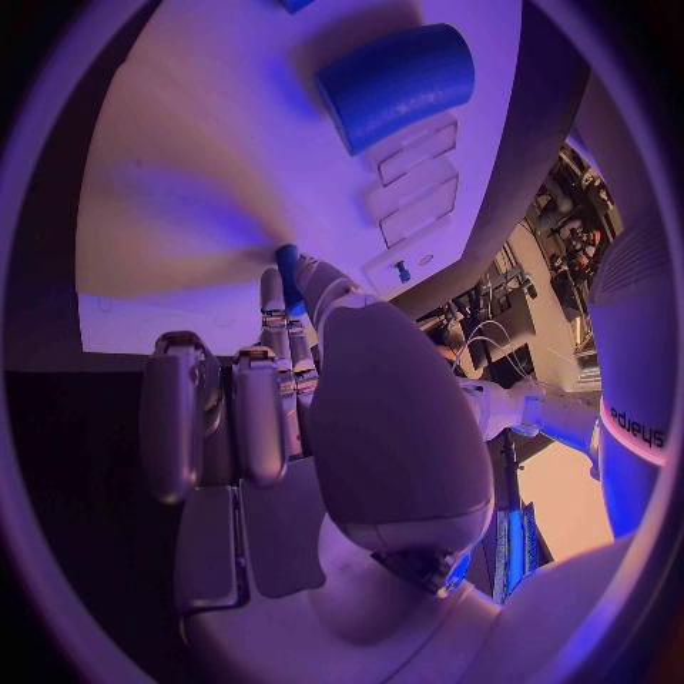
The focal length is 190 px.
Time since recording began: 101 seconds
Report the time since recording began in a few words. 101 seconds
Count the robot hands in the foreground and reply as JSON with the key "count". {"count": 1}
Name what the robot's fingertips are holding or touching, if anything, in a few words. a small blue cylindrical object
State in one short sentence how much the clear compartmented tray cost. I can't tell the tray's price from the photo.
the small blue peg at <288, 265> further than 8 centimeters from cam yes
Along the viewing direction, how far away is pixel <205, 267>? 10.7 centimeters
